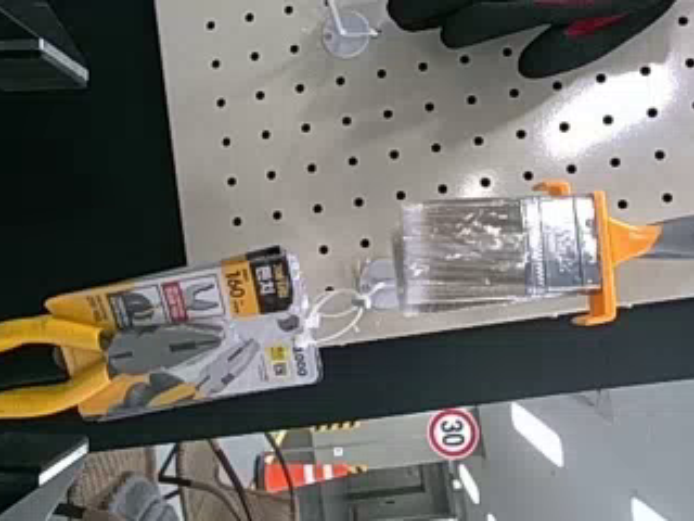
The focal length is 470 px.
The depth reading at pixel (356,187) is 13.1 inches.
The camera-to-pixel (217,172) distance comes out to 13.2 inches.
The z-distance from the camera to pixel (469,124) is 13.0 inches.
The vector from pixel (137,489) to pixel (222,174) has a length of 47.2 inches.
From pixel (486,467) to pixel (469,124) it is 157.8 inches.
